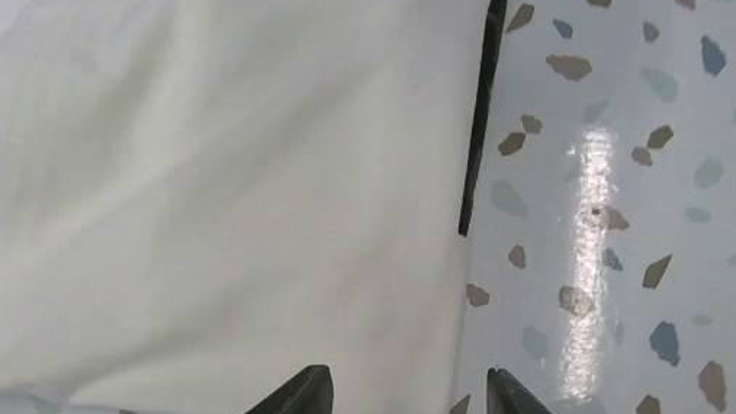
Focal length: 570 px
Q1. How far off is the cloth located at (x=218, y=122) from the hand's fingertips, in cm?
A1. Roughly 16.6 cm.

